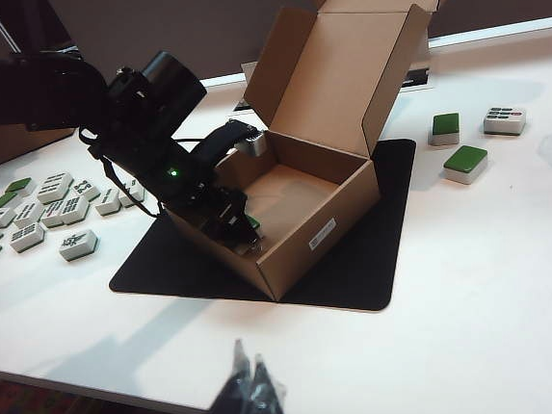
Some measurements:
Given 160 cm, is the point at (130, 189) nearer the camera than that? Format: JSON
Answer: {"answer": true}
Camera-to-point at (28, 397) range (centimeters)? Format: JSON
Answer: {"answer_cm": 118.2}
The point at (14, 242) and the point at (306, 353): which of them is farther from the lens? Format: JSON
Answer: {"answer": "point at (14, 242)"}
